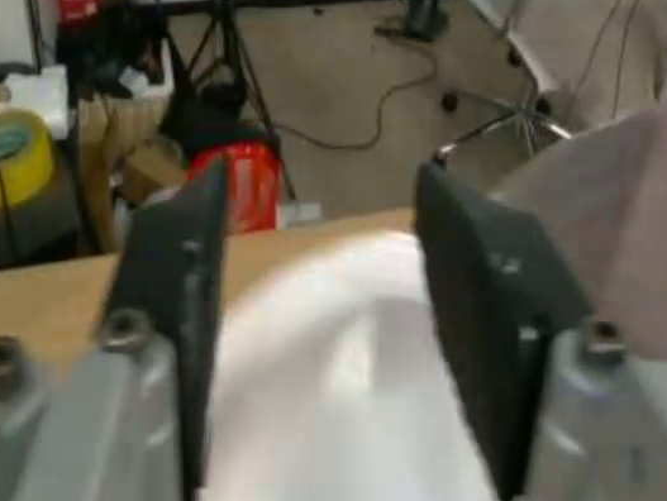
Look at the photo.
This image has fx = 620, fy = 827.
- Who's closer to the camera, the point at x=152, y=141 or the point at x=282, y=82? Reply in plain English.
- The point at x=152, y=141, I think.
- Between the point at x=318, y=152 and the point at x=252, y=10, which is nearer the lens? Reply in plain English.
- The point at x=318, y=152.
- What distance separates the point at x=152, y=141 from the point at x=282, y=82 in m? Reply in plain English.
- They're about 0.77 m apart.
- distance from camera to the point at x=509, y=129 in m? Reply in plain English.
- The depth is 2.49 m.
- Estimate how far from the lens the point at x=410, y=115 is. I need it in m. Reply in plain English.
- I'd say 2.50 m.
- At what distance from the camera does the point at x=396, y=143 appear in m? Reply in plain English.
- It's about 2.37 m away.
